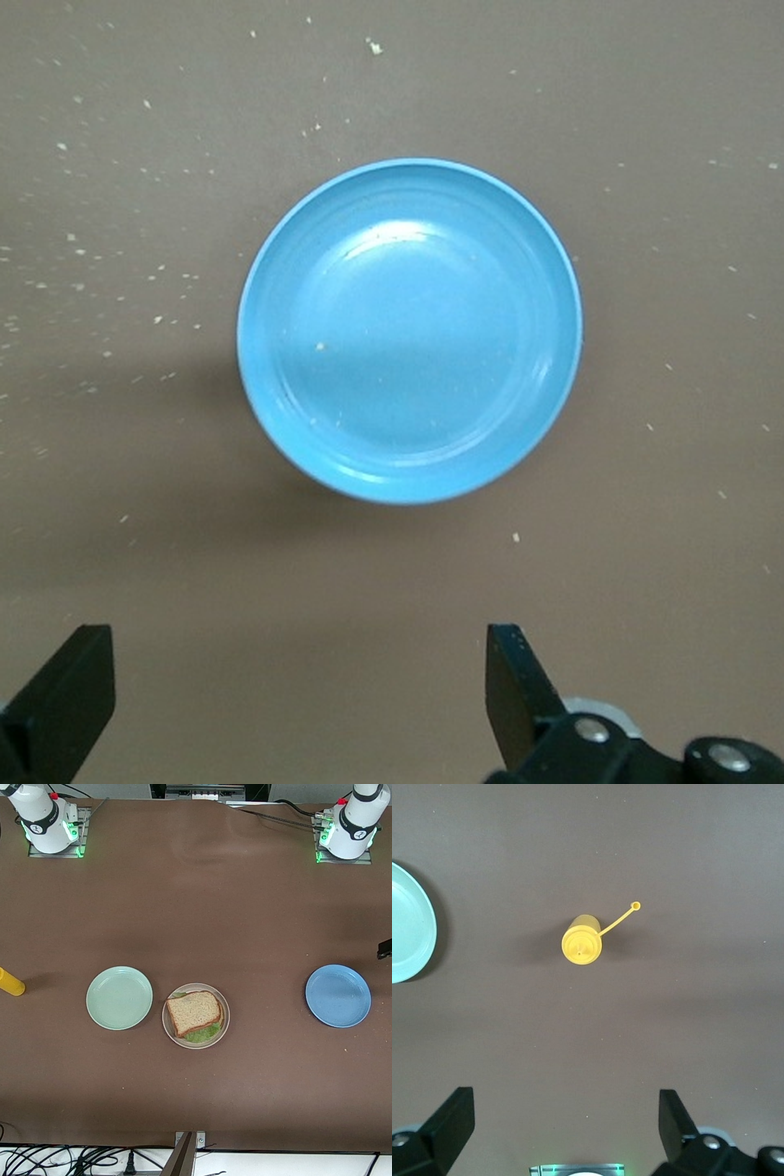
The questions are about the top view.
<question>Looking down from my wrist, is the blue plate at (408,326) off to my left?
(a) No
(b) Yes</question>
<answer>a</answer>
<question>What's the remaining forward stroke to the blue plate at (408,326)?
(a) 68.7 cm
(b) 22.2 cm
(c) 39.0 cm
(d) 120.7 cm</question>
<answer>b</answer>
